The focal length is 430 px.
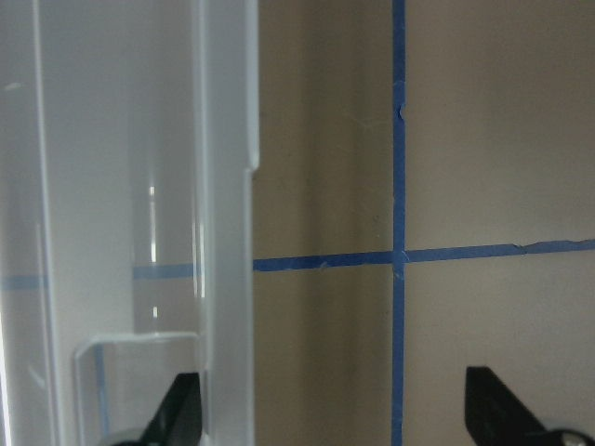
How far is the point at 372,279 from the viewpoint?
0.346m

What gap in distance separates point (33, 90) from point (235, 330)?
218mm

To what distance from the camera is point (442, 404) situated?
0.372 m

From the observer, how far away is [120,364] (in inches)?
12.59

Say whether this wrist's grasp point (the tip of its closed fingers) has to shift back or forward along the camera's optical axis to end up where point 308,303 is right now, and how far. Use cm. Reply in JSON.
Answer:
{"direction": "forward", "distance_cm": 17.9}

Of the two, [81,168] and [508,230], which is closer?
[81,168]

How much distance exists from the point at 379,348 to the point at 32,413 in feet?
0.875

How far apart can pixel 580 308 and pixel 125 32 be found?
432 mm

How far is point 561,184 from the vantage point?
0.365 m

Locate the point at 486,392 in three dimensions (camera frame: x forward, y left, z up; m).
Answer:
(0.129, -0.056, -0.051)

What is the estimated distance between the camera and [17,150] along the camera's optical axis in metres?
0.289

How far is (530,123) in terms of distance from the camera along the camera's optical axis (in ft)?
1.155

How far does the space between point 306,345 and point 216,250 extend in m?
0.104

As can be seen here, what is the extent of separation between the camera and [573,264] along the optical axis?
0.377m

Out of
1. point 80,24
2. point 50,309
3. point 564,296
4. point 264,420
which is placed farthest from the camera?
point 564,296

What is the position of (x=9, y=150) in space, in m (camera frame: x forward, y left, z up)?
(0.288, 0.194, 0.049)

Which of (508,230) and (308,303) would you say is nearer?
(308,303)

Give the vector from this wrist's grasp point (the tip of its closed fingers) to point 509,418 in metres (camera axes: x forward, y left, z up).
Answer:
(-0.045, -0.044, 0.005)

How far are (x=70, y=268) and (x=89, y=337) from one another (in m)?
0.052

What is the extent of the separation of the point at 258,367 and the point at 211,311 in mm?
59

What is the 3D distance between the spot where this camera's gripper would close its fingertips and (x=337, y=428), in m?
0.229

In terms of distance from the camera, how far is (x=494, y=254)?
36.2cm

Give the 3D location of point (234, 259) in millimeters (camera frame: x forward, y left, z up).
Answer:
(325, 49, -28)

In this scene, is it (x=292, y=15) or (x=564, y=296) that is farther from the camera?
(x=564, y=296)

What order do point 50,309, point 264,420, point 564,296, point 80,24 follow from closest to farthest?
point 80,24 < point 50,309 < point 264,420 < point 564,296

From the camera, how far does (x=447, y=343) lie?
366 millimetres

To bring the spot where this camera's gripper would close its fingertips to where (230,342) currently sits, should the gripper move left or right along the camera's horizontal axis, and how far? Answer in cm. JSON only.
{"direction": "left", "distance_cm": 6.5}
